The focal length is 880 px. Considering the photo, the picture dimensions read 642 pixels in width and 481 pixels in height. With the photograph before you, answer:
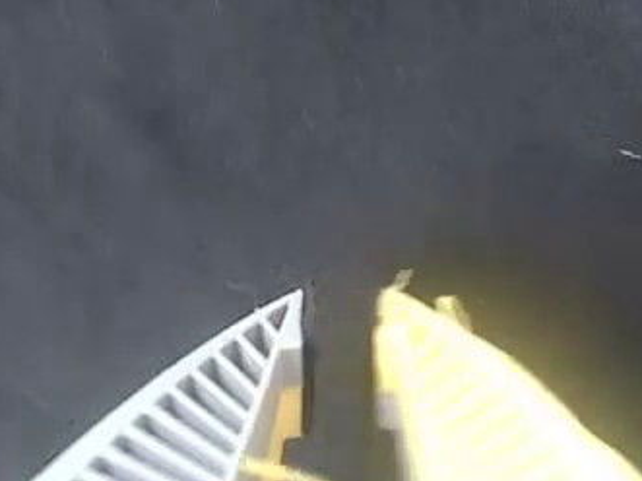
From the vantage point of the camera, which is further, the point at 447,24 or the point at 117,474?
the point at 447,24

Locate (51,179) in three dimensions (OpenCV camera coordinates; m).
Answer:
(-0.048, -0.011, 0.165)

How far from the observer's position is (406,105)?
148 millimetres

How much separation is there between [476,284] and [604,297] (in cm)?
2.0

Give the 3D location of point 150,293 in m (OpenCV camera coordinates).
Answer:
(-0.030, 0.009, 0.158)

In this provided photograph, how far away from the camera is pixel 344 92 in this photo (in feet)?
0.496

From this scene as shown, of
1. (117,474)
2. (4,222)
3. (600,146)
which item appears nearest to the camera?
(117,474)

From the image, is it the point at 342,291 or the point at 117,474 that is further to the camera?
the point at 342,291

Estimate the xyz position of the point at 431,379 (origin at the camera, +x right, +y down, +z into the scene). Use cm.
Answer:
(1.4, 1.7, 10.9)

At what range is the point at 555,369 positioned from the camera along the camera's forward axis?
13.8 centimetres

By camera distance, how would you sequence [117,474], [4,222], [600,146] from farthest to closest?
[4,222] → [600,146] → [117,474]

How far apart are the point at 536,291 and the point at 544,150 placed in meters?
0.023

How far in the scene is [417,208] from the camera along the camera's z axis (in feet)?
0.480

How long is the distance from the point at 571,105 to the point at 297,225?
0.165 feet

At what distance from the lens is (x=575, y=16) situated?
14.1 cm

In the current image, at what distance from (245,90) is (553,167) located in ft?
0.182

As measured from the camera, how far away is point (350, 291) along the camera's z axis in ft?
0.486

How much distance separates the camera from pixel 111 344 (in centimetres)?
15.9

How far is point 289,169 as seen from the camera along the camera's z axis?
0.501ft

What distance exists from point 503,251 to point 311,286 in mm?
33

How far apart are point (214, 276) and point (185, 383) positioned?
0.157ft

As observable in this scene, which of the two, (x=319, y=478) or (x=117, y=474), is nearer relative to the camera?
(x=117, y=474)

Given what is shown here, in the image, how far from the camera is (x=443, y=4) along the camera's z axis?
148 millimetres
